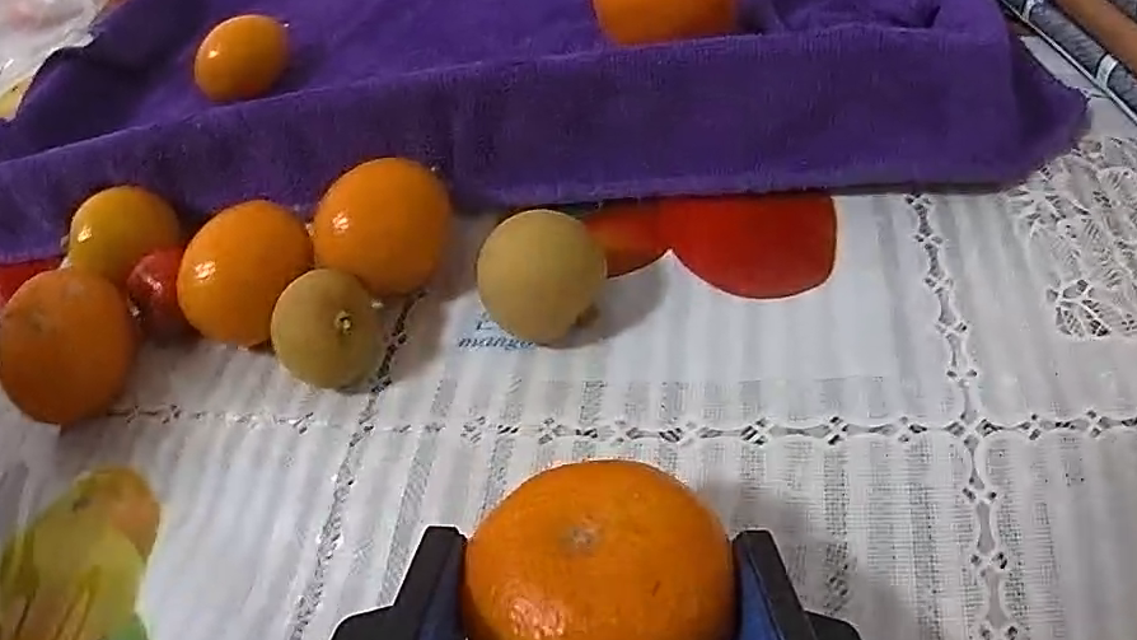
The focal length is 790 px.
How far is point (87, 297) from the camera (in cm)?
16.6
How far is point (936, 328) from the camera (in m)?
0.153
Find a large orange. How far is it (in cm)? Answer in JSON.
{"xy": [599, 597], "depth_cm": 9.6}
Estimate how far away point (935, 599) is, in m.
0.117
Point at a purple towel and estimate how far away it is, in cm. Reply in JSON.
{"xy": [438, 17], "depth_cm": 27.3}
